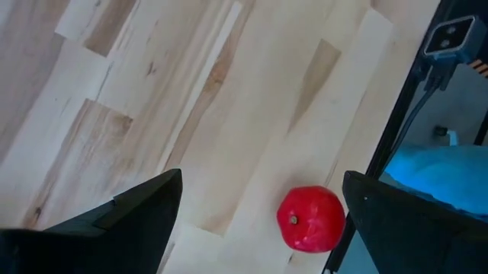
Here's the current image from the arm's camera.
Question: What forward distance along the approach axis separates the fingertips from the red toy tomato?
Answer: 9.2 cm

Question: how do i move the hand so it points straight at the red toy tomato, left/right and up/down
Answer: right by 5.0 cm, down by 9.2 cm

